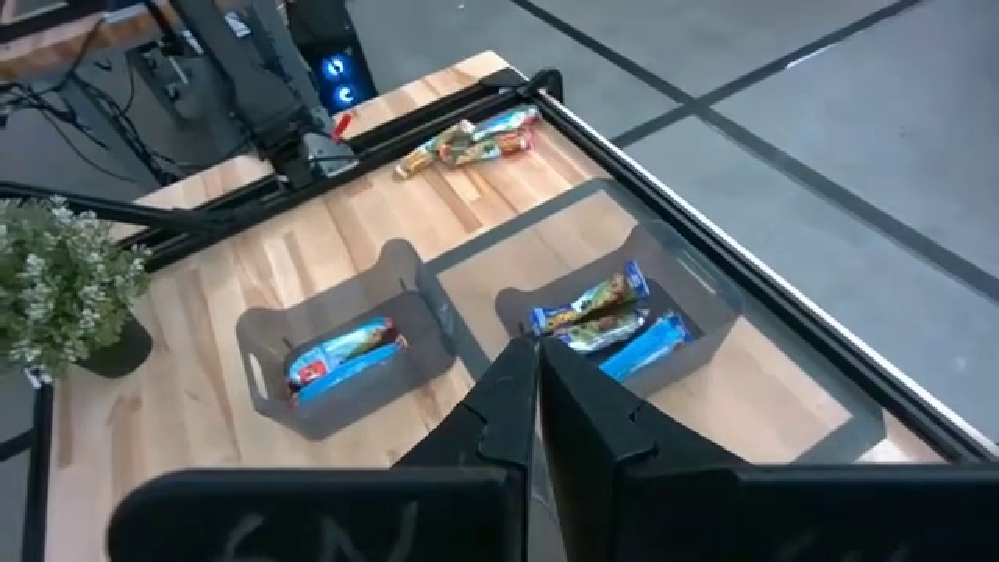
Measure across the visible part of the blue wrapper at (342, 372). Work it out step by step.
True size ~ 12.1 cm
Edges: (297, 397), (405, 340)
Size in the image = sqrt((405 - 297)**2 + (397 - 340)**2) = 122 px
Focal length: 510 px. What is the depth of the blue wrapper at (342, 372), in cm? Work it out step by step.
Depth = focal length * true size / size in the image = 510 * 12.1 / 122 = 50.6 cm
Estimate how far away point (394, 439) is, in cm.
49.4
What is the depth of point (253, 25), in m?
1.598
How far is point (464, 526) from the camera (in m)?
0.035
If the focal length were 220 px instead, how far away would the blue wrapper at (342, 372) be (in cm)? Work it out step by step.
Depth = focal length * true size / size in the image = 220 * 12.1 / 122 = 21.8 cm
